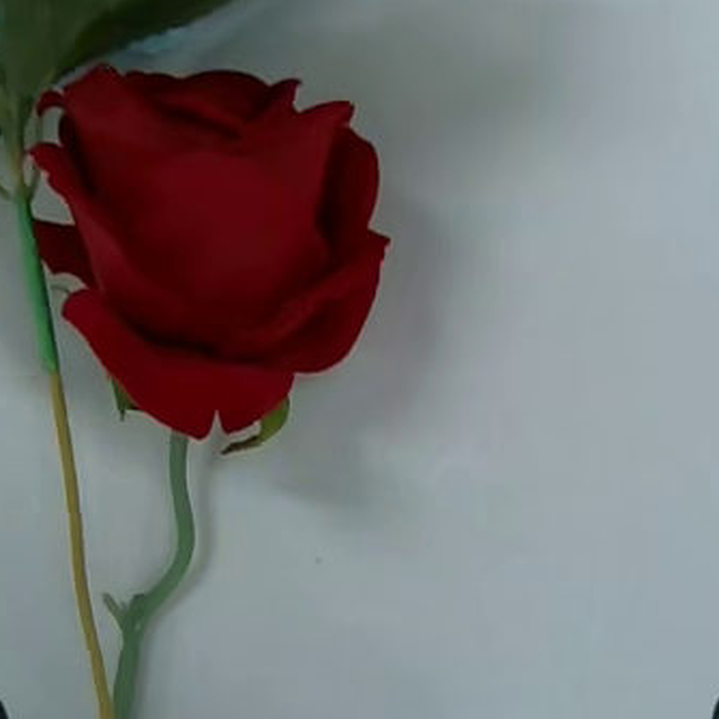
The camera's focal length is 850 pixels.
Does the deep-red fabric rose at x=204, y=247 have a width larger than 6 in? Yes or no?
no

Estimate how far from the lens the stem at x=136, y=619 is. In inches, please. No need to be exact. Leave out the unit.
9

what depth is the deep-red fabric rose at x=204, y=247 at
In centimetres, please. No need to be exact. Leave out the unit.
17

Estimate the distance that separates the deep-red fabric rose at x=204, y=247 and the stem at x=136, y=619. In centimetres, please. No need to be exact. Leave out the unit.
12

